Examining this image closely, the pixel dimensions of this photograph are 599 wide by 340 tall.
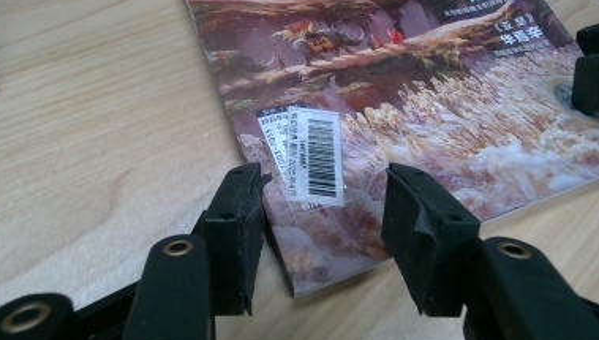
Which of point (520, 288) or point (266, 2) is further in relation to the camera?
point (266, 2)

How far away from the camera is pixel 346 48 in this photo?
154mm

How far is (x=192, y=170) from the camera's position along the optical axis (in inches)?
4.56

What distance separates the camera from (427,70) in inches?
6.26

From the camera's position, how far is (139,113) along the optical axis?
0.411 ft

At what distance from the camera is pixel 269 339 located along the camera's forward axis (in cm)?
9.1

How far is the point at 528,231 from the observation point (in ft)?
0.417

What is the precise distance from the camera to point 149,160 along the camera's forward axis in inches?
4.52

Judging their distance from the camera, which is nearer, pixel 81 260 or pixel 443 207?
pixel 443 207

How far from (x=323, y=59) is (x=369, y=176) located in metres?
0.063

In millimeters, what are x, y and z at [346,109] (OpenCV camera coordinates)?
(17, -22, 123)

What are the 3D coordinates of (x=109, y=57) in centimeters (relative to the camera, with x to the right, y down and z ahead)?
(-7.8, -4.6, 13.8)

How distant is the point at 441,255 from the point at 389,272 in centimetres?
3.2

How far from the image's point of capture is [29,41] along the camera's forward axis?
13.5 centimetres

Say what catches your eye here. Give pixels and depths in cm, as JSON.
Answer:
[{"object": "magazine", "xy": [399, 100], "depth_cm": 14.4}, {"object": "barcode sticker", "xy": [315, 152], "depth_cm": 10.5}]

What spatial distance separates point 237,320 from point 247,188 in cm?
3.9

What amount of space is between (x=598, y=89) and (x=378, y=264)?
0.435ft

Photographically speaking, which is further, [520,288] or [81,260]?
[81,260]
